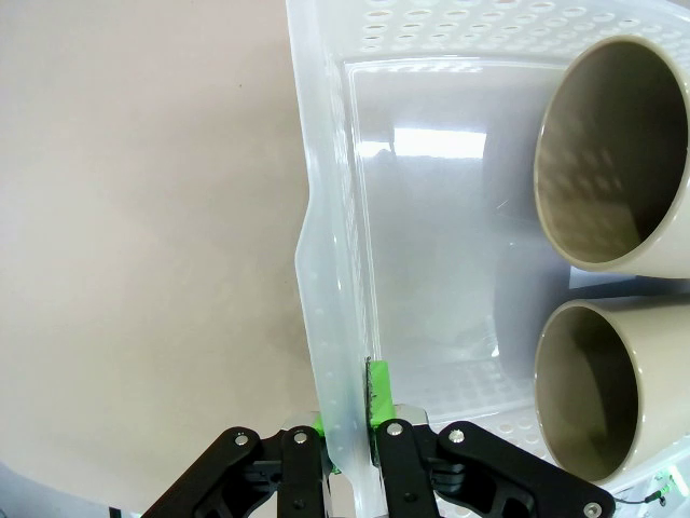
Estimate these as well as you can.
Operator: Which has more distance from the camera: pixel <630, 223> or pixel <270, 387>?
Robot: pixel <270, 387>
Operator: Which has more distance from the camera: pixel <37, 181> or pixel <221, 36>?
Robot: pixel <37, 181>
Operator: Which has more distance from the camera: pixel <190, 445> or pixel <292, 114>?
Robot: pixel <190, 445>
